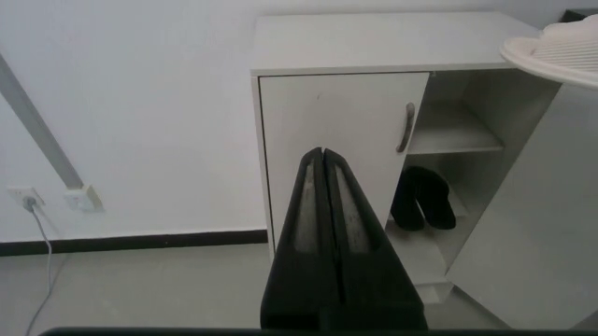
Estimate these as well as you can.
Is the shelf located at (452, 131) more remote from the camera than the spot at (42, 218)? True or false?
=> False.
Looking at this photo, what's the depth of the spot at (137, 53) (cm)? Leave out the unit.
=> 55.2
From where this photo was taken, how far away is the spot at (326, 124) (cm)? Leave out the unit.
=> 39.3
What depth does the camera see the spot at (71, 293) at (cm)? Leave out the unit.
=> 82.6
Say whether the spot at (91, 147) is located less than 50 cm from the camera that shot this. True or false?
=> False.
What's the depth to the spot at (493, 317) (cm)? Leave out the unit.
=> 78.1
How far is the spot at (512, 109) from me, looking through this camera (cm)? Leave out the unit.
=> 50.7
